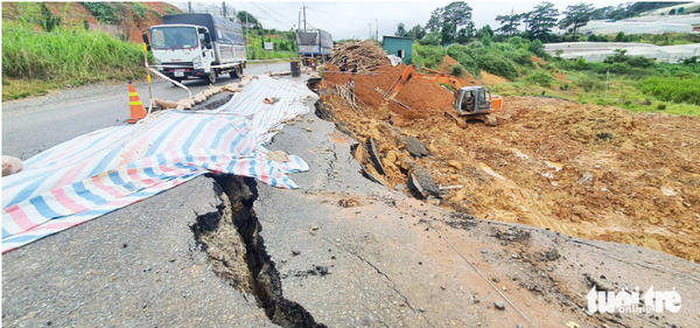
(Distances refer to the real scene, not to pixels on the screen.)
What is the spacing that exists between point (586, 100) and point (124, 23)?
38.0 m

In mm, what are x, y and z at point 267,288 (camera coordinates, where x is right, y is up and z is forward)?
(-636, -965, 2365)

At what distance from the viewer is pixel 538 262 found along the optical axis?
308cm

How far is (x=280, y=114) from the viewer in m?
6.86

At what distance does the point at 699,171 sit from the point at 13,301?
11.8 meters

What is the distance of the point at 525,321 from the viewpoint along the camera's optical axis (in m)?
2.29

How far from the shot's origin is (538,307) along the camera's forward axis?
247 centimetres

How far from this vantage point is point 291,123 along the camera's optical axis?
6500 mm

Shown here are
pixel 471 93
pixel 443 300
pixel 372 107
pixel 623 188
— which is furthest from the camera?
pixel 372 107

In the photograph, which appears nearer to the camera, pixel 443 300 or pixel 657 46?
pixel 443 300

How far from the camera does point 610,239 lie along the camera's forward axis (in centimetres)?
502

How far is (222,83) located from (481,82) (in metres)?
19.0

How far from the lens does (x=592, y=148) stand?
904cm

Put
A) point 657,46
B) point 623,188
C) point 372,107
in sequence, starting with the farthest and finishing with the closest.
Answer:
point 657,46
point 372,107
point 623,188

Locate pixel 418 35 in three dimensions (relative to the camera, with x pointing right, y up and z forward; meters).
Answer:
(12.34, 23.20, 55.31)

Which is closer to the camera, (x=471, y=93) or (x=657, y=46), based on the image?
(x=471, y=93)

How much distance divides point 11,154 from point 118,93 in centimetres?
648

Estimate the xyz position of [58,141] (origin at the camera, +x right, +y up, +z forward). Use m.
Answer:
(-4.53, 0.34, 4.76)

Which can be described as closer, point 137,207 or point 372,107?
point 137,207

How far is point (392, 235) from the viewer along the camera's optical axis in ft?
10.5

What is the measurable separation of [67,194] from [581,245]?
210 inches

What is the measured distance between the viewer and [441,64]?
1002 inches

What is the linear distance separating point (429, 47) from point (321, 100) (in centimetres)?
2789
